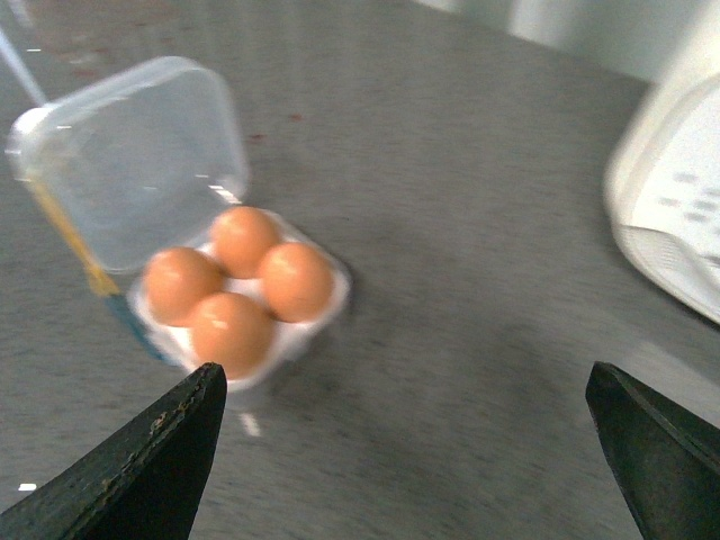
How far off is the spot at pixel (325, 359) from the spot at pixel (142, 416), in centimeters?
18.7 centimeters

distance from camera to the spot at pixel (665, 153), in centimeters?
22.6 centimeters

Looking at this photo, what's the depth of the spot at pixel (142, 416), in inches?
3.1 inches

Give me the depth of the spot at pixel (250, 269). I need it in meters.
0.259 meters

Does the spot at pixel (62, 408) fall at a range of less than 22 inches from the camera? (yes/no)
yes

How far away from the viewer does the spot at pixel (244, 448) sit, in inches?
9.2 inches

